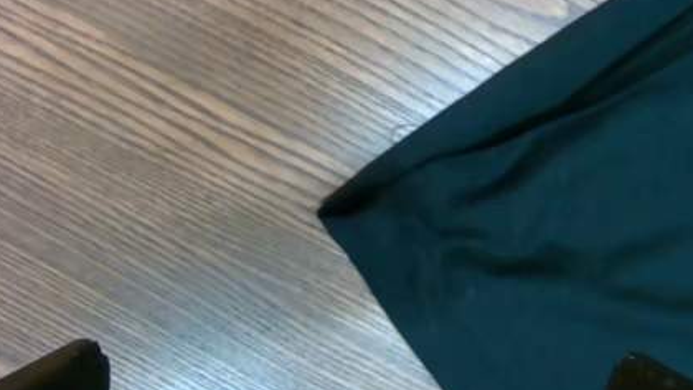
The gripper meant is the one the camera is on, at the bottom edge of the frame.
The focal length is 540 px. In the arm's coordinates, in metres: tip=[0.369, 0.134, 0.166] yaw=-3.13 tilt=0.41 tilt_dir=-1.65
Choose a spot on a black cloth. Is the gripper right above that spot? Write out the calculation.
Black cloth: at (632, 205)
Spot straight below the gripper: (346, 234)
Error right in the picture ≈ 0.145 m
Error up in the picture ≈ 0.015 m
Picture right, in the arm's axes = (cos(yaw), sin(yaw)) = (cos(-3.13), sin(-3.13)) = (-1.000, -0.012)
Picture up, in the arm's axes = (-sin(yaw), cos(yaw)) = (0.012, -1.000)
Move = error right * picture right + error up * picture up = 0.145 * (-1.000, -0.012) + 0.015 * (0.012, -1.000) = (-0.145, -0.017) m
New position = tip + move = (0.369, 0.134) + (-0.145, -0.017) = (0.224, 0.117) m
Length of the move = sqrt((-0.145)^2 + (-0.017)^2) = 0.146 m
Lined up (within 0.02 m)? 0.146 >= 0.02, so no
